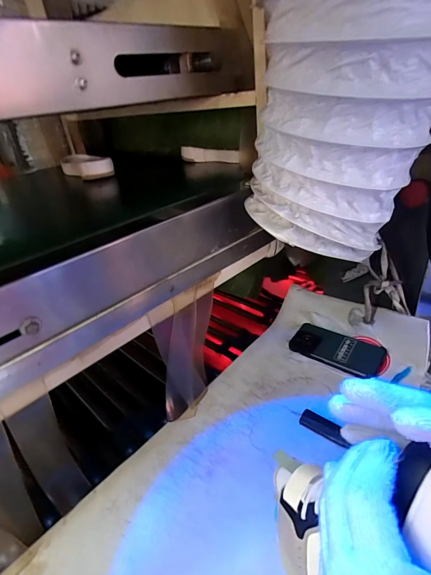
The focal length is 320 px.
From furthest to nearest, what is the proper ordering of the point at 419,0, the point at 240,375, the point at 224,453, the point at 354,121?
1. the point at 240,375
2. the point at 224,453
3. the point at 354,121
4. the point at 419,0

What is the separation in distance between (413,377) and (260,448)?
0.297 meters

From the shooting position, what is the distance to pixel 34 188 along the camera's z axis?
105.8cm

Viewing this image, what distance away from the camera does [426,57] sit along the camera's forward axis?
30.4cm

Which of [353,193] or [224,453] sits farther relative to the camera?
[224,453]

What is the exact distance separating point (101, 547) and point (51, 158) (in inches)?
41.87

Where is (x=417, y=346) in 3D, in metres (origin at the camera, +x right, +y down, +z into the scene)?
(0.353, 0.103, 0.563)

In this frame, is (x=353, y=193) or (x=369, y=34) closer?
(x=369, y=34)

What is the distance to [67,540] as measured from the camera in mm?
409

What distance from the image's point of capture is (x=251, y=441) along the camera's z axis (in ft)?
1.641

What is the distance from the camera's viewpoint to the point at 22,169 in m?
1.007

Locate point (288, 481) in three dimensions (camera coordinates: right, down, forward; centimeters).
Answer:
(7.7, 20.5, 34.1)

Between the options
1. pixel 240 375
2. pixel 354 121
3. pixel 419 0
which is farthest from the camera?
pixel 240 375

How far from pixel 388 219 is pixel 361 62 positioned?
19.7 cm

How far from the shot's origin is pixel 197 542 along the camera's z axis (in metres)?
0.399

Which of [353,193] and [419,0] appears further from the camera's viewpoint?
[353,193]

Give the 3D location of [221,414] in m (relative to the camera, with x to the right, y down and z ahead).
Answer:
(0.010, 0.215, 0.547)

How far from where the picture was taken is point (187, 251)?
57.1cm

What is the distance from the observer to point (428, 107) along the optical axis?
34.4cm

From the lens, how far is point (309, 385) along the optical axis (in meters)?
0.578

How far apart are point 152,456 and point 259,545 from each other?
187 mm

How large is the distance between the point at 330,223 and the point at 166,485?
16.81 inches

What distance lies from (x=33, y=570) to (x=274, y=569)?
0.941 feet
